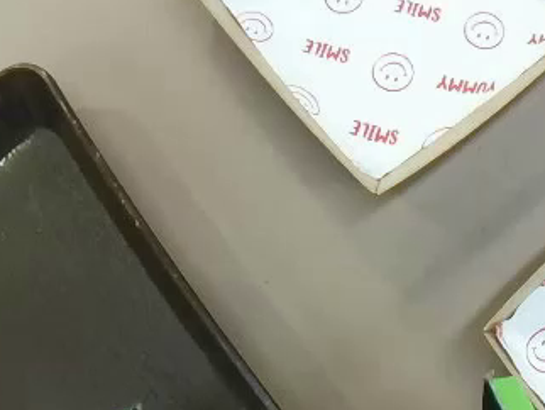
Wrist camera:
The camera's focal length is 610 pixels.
From point (x=14, y=378), how far is point (x=85, y=351), in centimeters? Answer: 4.2cm
Is point (x=418, y=246) less than 50cm from the camera? True or false? Answer: True
How far does point (x=483, y=244) lie from the point of view of this shot, in centimeters? Answer: 23.7cm
